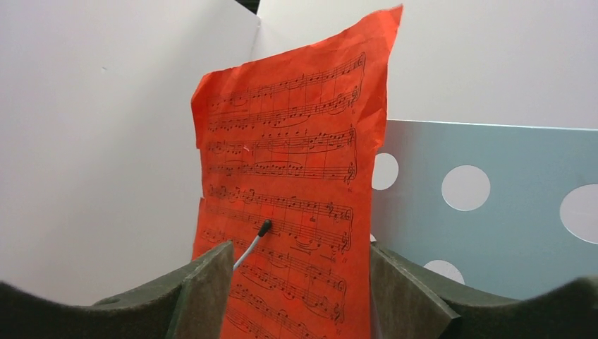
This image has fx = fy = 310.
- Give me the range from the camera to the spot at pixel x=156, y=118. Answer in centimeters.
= 61.3
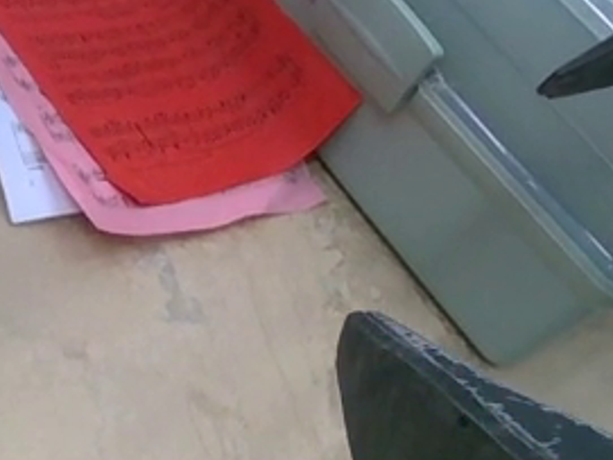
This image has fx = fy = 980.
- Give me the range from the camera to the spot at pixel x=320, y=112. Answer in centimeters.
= 66.5
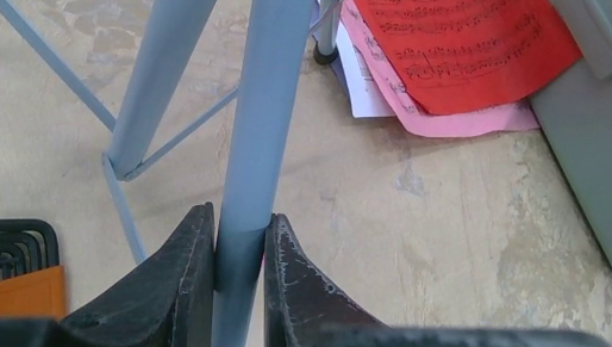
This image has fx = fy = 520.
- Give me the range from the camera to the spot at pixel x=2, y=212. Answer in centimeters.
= 27.0
